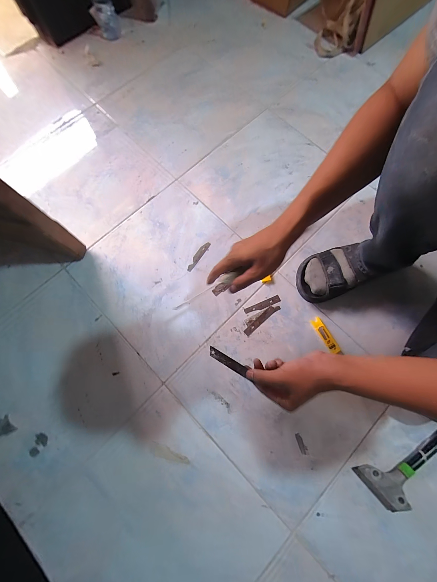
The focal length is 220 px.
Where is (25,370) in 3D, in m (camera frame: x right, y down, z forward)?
(-0.448, 0.185, 0.508)

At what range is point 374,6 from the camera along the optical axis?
0.69 metres

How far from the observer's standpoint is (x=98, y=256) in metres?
0.58

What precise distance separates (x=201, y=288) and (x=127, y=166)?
0.42 m

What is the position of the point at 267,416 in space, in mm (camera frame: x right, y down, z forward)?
(110, 282, 490)

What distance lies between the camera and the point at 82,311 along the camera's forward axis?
1.780 ft

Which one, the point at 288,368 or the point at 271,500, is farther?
the point at 271,500

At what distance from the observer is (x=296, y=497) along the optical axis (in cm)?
45.2

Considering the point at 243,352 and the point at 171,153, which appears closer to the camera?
the point at 243,352

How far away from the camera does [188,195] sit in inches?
24.66

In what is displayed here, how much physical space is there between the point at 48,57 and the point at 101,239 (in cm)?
67.8

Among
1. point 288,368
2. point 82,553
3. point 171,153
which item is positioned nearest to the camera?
point 288,368

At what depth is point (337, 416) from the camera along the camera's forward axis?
0.49 m

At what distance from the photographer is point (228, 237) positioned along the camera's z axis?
1.938 ft

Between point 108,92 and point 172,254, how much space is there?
62.7 cm

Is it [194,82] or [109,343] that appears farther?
[194,82]

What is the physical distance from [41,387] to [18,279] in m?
0.28

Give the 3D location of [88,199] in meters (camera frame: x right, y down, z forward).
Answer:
(-0.364, -0.257, 0.614)

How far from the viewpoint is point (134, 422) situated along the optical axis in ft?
1.60

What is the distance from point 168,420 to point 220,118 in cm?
87.0

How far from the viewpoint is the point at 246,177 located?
0.64 meters

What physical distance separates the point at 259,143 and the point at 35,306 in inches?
30.15

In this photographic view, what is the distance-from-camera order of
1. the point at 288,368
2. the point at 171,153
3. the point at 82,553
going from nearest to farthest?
the point at 288,368
the point at 82,553
the point at 171,153
